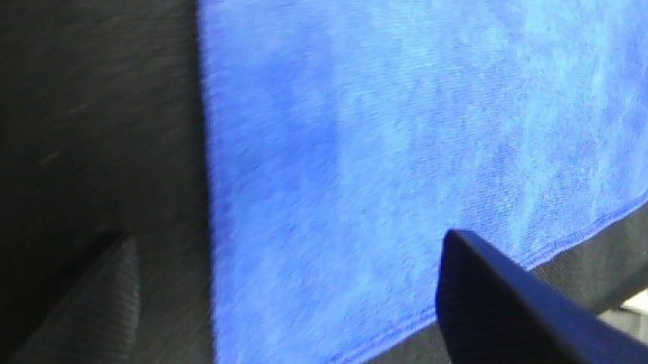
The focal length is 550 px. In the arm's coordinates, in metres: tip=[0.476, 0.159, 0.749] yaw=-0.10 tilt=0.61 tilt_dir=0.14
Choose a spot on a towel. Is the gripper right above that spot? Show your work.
Towel: pixel (425, 49)
Going straight down, the gripper lands at: (225, 226)
Gap right in the image ≈ 0.080 m
Gap up in the image ≈ 0.042 m
Image right, in the arm's axes = (cos(yaw), sin(yaw)) = (cos(-0.10), sin(-0.10)) = (0.995, -0.100)
Image up, in the arm's axes = (-sin(yaw), cos(yaw)) = (0.100, 0.995)
Move = gap right × image right + gap up × image up = 0.080 × (0.995, -0.100) + 0.042 × (0.100, 0.995) = (0.084, 0.034) m
Target = tip + move = (0.476, 0.159) + (0.084, 0.034) = (0.560, 0.193) m
Distance to move = √(0.084² + 0.034²) = 0.091 m
Lined up (within 0.02 m)? 0.091 ≥ 0.02, so no
